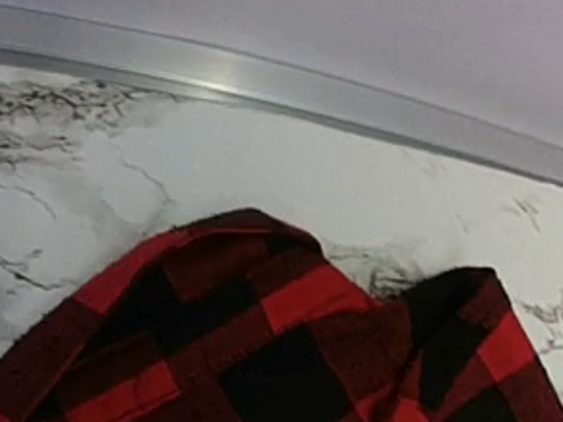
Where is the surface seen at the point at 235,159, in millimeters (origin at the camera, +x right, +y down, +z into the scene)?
(-18, -20, 256)

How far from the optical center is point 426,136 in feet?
0.96

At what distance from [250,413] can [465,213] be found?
13.6 cm

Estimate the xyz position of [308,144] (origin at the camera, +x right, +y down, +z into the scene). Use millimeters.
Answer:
(11, -28, 270)

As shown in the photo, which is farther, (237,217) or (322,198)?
(322,198)

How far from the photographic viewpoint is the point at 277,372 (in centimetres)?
21.8

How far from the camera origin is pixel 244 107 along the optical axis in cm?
26.8

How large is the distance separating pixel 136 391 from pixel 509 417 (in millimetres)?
144

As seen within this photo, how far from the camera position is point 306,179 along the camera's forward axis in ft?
0.87

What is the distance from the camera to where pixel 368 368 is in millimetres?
229

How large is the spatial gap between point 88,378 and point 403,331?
0.382 feet

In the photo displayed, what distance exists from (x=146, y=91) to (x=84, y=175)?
43 mm

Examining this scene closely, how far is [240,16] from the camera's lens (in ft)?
0.85

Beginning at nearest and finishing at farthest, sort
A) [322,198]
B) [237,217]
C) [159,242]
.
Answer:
1. [159,242]
2. [237,217]
3. [322,198]

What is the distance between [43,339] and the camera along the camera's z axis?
185 mm

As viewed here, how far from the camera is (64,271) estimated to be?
22.0 centimetres

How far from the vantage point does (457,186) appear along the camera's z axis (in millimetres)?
288

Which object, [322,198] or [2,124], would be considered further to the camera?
[322,198]

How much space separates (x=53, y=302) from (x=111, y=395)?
0.04 metres

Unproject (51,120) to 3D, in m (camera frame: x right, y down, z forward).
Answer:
(-0.087, -0.035, 0.236)

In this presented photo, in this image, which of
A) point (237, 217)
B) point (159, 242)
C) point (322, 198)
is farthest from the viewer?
point (322, 198)

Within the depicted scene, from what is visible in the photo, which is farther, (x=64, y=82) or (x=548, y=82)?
(x=548, y=82)

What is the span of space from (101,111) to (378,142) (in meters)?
0.12
